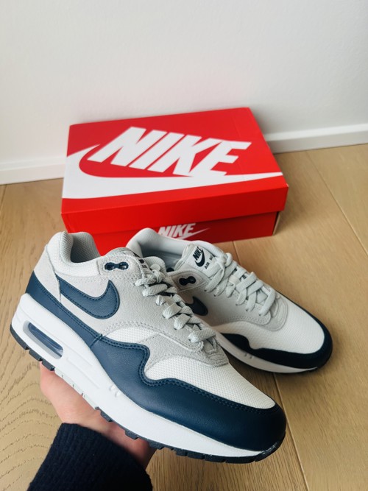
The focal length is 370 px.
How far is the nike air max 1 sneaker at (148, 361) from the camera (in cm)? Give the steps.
Edge pixels: (39, 257), (270, 454)
True size across the view ≈ 28.8 cm
Size in the image = √((270 − 39)² + (454 − 257)²) = 304 px
Depth = focal length × true size / size in the image = 370 × 28.8 / 304 = 35.1 cm
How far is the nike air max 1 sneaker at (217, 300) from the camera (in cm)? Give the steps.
Edge pixels: (134, 234), (317, 368)
True size across the view ≈ 29.8 cm
Size in the image = √((317 − 134)² + (368 − 234)²) = 227 px
Depth = focal length × true size / size in the image = 370 × 29.8 / 227 = 48.6 cm
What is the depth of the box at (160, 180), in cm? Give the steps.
Edge pixels: (60, 207), (287, 185)
True size across the view ≈ 39.9 cm
Size in the image = √((287 − 60)² + (207 − 185)²) = 228 px
Depth = focal length × true size / size in the image = 370 × 39.9 / 228 = 64.8 cm
